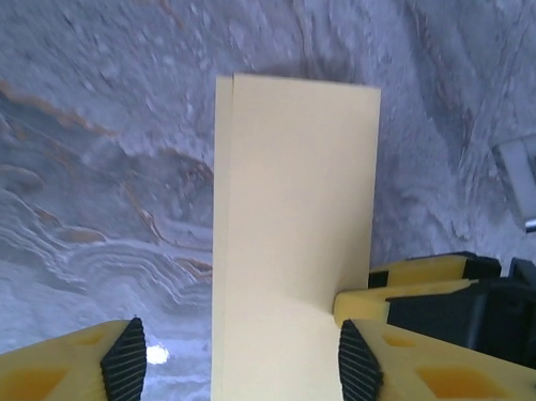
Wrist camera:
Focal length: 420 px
**Going 180 mm along the direction the fingers point: short of the yellow paper sheet seen at [296, 140] still?
A) Yes B) No**
B)

**Does the yellow paper sheet seen at [296, 140] appear on the left or right relative to the tool tip?
A) left B) right**
B)

